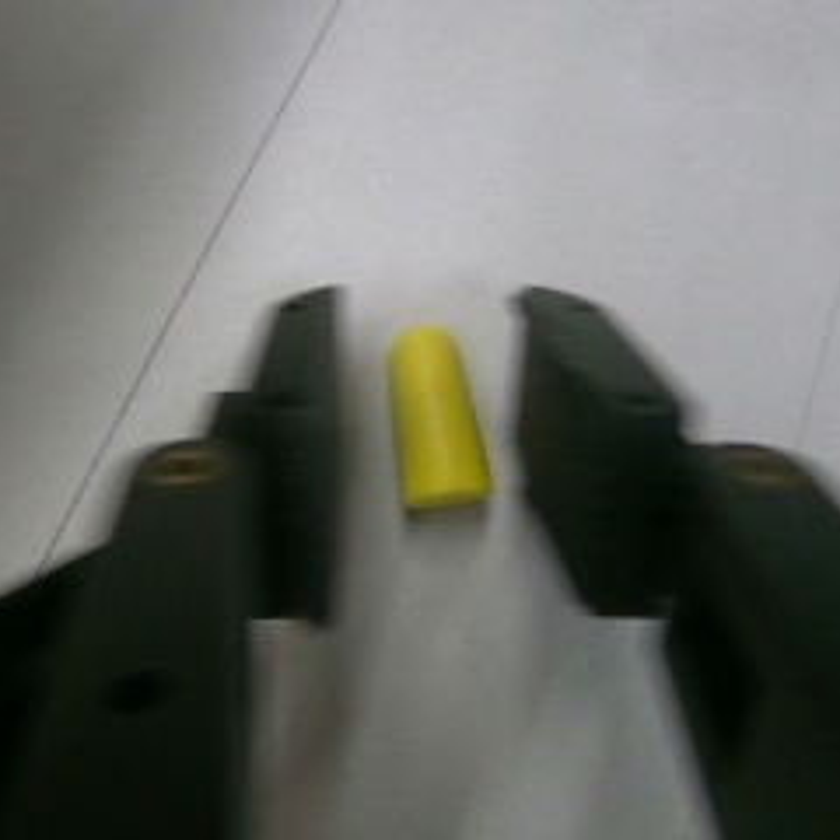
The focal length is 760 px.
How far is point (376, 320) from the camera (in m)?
0.111
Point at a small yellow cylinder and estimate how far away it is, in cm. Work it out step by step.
Location: (435, 421)
Edges: (419, 326), (449, 509)
Span in the image = sqrt((449 - 419)^2 + (509 - 326)^2) = 185 px
Physical span: about 2.5 cm
Distance from the camera = focal length * physical span / span in the image = 760 * 2.5 / 185 = 10.3 cm
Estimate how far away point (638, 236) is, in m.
0.116
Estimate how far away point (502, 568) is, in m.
0.103
